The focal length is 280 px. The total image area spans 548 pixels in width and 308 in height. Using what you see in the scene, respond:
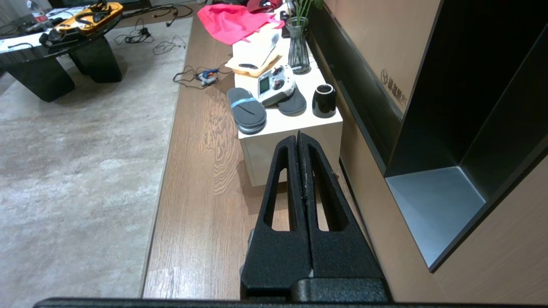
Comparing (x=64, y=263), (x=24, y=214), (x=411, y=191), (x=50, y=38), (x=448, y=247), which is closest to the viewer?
(x=448, y=247)

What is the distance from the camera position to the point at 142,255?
3.701 ft

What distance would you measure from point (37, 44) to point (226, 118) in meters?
1.197

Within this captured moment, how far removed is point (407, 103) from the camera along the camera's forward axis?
2.257 feet

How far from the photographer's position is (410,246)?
727mm

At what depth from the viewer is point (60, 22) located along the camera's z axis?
182.4cm

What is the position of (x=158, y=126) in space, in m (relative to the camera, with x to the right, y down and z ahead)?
(-0.694, -0.150, 1.682)

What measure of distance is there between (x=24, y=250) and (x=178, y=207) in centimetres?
68.6

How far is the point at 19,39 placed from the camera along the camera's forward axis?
171.9 cm

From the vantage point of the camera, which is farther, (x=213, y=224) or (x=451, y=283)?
(x=213, y=224)

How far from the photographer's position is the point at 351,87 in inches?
40.77

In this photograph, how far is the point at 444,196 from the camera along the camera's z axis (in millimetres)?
760

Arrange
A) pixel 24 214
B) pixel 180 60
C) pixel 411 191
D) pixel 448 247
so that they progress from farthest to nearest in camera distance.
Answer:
pixel 180 60, pixel 24 214, pixel 411 191, pixel 448 247

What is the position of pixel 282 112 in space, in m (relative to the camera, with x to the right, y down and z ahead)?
(0.036, -0.145, 1.029)

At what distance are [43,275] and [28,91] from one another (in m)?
1.700

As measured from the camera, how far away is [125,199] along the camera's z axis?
1.335 m

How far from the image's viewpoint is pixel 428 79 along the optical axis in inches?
24.84

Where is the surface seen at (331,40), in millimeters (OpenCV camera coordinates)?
(247, -465, 1152)

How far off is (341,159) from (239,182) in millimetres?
495

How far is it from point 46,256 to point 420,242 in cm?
144.7

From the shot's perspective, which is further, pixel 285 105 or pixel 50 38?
pixel 50 38

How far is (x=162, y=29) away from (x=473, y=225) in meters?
2.913
